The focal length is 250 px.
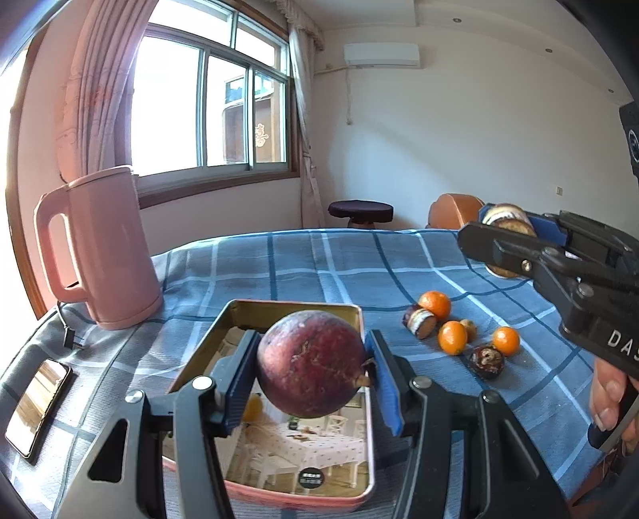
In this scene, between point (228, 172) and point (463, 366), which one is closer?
point (463, 366)

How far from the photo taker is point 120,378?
0.187 meters

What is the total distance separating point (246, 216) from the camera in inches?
65.82

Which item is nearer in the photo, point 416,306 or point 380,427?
point 380,427

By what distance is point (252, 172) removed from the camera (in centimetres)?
170.4

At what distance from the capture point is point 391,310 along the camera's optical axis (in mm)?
326

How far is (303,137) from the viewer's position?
6.973 feet

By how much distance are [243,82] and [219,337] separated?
197.8cm

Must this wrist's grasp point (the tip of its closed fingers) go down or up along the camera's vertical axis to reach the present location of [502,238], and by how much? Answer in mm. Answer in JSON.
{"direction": "up", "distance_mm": 50}

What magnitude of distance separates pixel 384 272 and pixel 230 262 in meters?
0.270

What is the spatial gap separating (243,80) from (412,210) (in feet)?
6.628

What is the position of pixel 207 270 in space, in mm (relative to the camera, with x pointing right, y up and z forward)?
(-182, 6, 398)

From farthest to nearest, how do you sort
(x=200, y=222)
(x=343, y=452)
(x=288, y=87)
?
1. (x=288, y=87)
2. (x=200, y=222)
3. (x=343, y=452)

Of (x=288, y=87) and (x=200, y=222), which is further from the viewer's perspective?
(x=288, y=87)

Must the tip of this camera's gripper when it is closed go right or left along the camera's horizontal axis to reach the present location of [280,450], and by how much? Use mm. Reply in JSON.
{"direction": "left", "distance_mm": 24}

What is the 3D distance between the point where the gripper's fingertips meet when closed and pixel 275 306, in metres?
0.143

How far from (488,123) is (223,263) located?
8.959ft

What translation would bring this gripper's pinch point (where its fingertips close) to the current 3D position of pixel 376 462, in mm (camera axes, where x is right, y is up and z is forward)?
(48, -105, 6)

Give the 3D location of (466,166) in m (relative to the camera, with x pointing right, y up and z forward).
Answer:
(1.549, 1.071, 1.920)

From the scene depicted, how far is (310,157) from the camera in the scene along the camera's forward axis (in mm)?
2258

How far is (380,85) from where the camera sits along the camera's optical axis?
6.170 ft

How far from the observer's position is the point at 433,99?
1.752 m

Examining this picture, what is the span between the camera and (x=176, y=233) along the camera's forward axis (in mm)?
1131

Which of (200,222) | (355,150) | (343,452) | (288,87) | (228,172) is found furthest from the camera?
(355,150)

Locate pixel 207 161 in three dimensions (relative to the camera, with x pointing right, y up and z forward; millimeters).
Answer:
(-642, 689, 1286)

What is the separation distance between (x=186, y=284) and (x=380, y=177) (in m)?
2.380

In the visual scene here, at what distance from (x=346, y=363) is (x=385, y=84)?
9.018 ft
